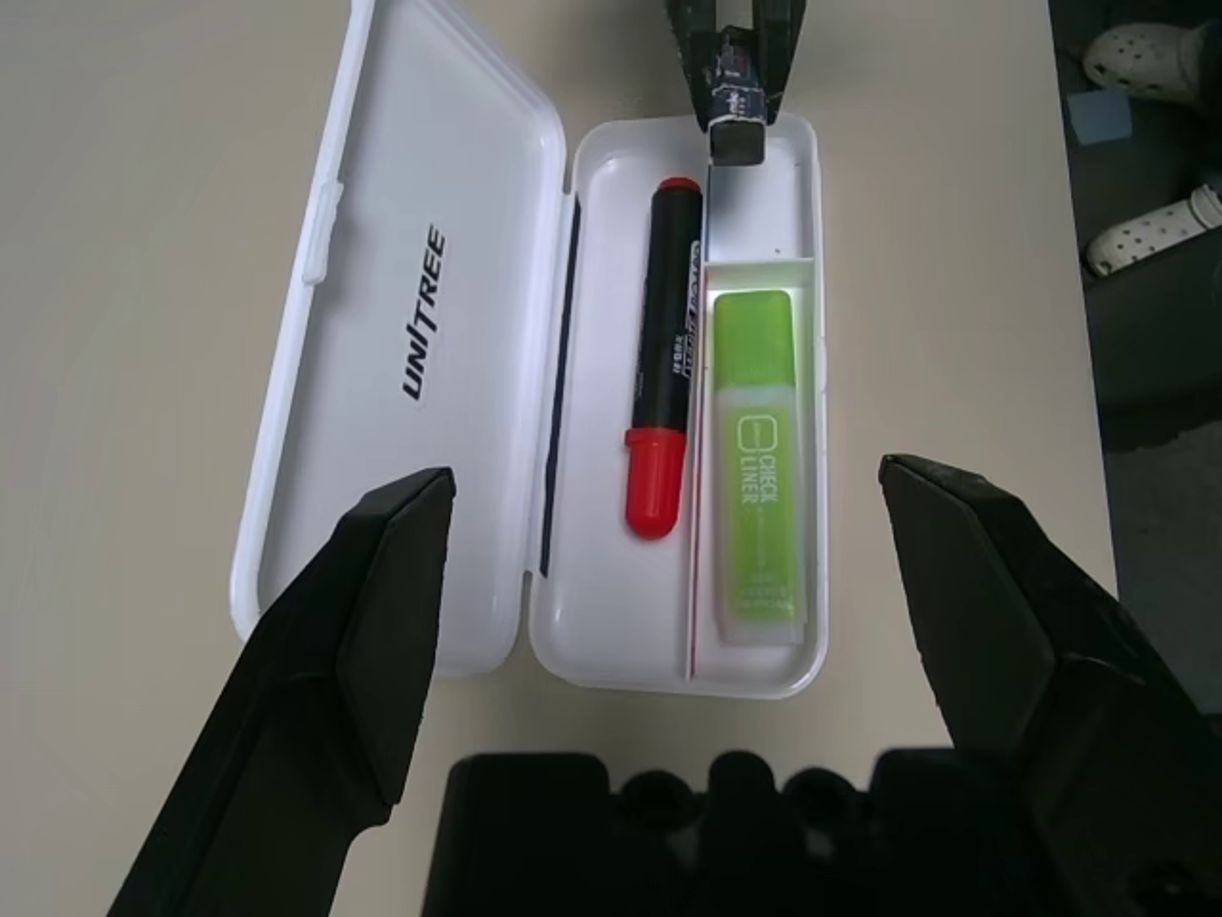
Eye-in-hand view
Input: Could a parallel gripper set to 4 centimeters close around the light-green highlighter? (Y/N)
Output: Y
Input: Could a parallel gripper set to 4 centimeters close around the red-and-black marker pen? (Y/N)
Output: Y
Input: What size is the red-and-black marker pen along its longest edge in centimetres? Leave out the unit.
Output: 12.5
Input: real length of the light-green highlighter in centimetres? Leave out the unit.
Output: 11.2
